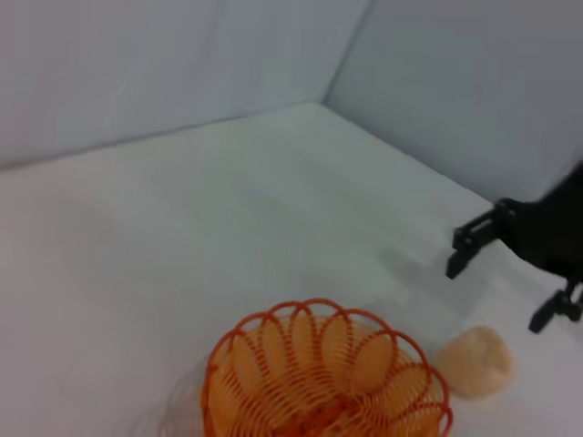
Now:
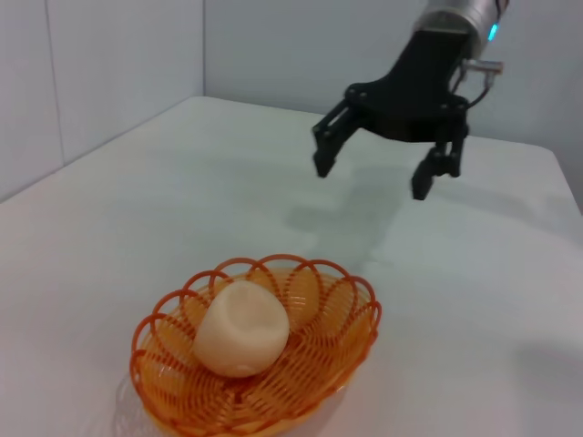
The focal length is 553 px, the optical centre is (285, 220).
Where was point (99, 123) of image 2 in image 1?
[227, 99]
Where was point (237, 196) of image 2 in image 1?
[329, 222]
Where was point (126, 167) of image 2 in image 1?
[235, 151]
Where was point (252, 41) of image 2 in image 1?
[393, 72]
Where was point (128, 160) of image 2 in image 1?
[239, 144]
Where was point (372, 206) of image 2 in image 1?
[455, 285]
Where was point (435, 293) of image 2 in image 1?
[496, 408]
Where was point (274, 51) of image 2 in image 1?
[410, 89]
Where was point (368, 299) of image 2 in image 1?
[439, 399]
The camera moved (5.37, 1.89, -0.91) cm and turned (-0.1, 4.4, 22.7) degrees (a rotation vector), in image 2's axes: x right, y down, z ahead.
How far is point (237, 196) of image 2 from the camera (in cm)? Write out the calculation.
Same point in image 1: (329, 222)
Lens distortion: small
Corrected for the turn = (329, 222) rotated by (0.1, -4.4, -22.7) degrees = (285, 212)
Parallax in x = 285 − 237 = 48 px
Pixels from centre = 285 − 285 = 0 px
Depth = (focal length × move right − pixels from centre × move ahead) ÷ parallax = (553 × 5.37 − 0 × (-0.91)) ÷ 48 = (2969.61 − 0) ÷ 48 = 2969.61 ÷ 48 = 61.9 cm
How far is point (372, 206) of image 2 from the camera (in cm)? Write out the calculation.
Same point in image 1: (455, 285)
Lens distortion: small
Corrected for the turn = (455, 285) rotated by (0.1, -4.4, -22.7) degrees = (422, 222)
Parallax in x = 422 − 372 = 50 px
Pixels from centre = 422 − 285 = 137 px
Depth = (focal length × move right − pixels from centre × move ahead) ÷ parallax = (553 × 5.37 − 137 × (-0.91)) ÷ 50 = (2969.61 − (-124.67)) ÷ 50 = 3094.28 ÷ 50 = 61.9 cm
